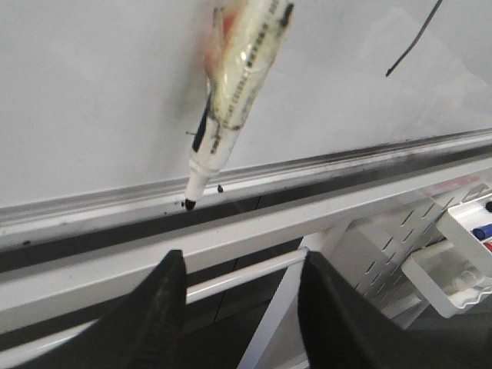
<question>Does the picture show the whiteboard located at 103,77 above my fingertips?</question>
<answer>yes</answer>
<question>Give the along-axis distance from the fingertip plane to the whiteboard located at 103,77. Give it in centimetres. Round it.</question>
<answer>3 centimetres</answer>
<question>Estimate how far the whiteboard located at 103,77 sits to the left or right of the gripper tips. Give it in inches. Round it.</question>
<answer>2 inches to the left</answer>
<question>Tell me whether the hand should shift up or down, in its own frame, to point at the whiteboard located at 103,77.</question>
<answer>up</answer>
